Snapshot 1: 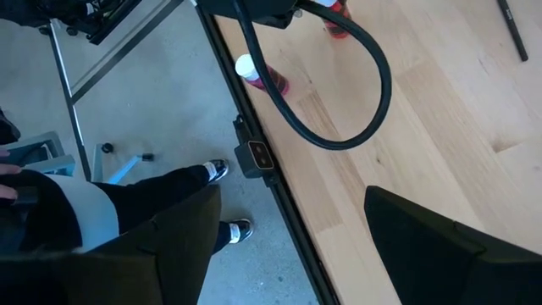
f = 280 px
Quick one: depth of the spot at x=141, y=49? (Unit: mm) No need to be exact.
around 1787 millimetres
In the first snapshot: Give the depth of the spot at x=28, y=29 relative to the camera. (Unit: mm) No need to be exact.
around 2449 millimetres
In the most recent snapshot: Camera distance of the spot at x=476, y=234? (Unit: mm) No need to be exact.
around 67 millimetres
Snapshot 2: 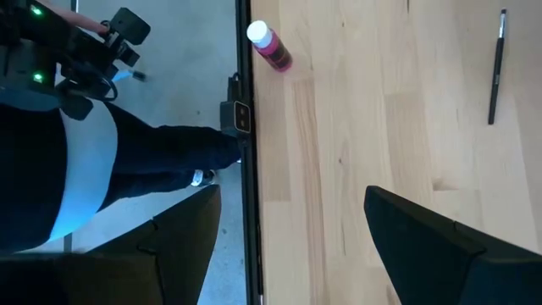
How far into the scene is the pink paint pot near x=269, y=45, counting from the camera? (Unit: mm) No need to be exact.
around 355 millimetres
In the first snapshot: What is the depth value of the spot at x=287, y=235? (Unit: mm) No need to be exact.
around 1282 millimetres
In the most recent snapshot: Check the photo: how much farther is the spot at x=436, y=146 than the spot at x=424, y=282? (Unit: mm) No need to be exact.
around 273 millimetres
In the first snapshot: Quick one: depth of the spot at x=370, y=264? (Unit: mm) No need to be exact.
around 347 millimetres
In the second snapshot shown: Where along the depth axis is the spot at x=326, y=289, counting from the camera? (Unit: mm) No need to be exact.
around 378 millimetres
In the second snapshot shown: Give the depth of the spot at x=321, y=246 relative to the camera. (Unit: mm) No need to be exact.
around 385 millimetres
